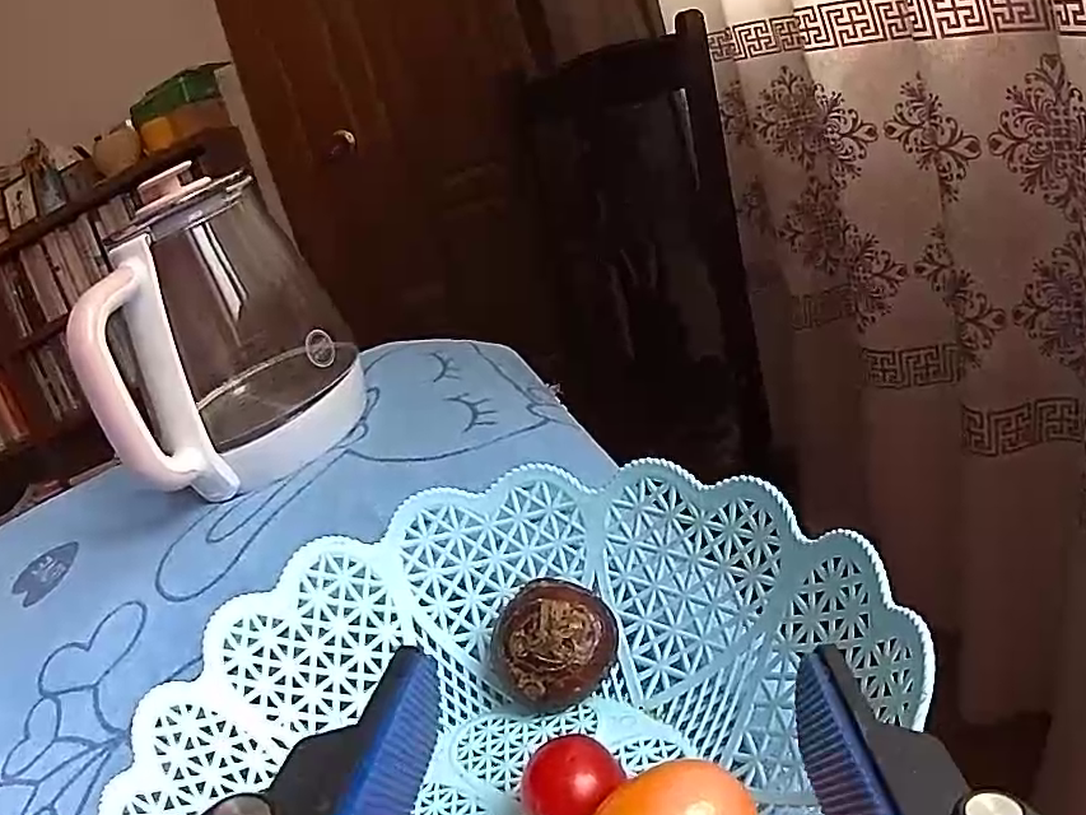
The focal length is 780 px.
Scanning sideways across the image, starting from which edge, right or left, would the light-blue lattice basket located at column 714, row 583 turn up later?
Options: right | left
left
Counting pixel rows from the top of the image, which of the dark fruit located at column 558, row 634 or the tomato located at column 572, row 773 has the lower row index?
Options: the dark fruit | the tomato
the dark fruit
